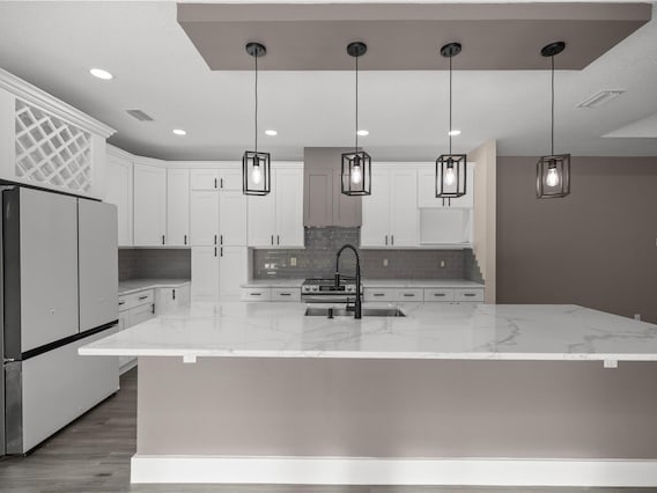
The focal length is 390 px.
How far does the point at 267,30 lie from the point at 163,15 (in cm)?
54

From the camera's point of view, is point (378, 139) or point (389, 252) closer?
point (378, 139)

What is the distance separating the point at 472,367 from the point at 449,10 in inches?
75.1

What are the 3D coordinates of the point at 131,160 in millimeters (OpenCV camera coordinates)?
(-2318, -1012, 4580)

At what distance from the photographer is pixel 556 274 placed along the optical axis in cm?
526

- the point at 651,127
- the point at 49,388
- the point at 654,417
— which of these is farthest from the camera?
the point at 651,127

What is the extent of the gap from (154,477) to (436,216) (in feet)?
13.6

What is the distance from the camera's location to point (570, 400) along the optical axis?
7.05ft

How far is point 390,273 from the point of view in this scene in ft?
17.4

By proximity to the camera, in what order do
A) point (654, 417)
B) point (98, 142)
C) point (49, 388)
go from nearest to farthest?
1. point (654, 417)
2. point (49, 388)
3. point (98, 142)

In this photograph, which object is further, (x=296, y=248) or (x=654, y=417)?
(x=296, y=248)

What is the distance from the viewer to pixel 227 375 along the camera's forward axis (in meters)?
2.21

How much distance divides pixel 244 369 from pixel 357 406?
26.7 inches

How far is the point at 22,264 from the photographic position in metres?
2.44

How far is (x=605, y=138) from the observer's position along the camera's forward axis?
4328mm

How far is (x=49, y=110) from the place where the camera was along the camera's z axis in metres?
2.84

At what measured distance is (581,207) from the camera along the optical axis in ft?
17.2

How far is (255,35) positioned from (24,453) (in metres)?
2.90

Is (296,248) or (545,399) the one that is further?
(296,248)

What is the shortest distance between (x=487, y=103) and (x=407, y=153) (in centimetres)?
173

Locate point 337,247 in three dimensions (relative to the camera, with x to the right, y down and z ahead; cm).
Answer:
(12, 1, 527)

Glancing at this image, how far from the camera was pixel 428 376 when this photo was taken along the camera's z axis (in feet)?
7.19

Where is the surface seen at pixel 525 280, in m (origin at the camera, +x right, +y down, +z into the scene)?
(2.70, 0.47, 5.27)
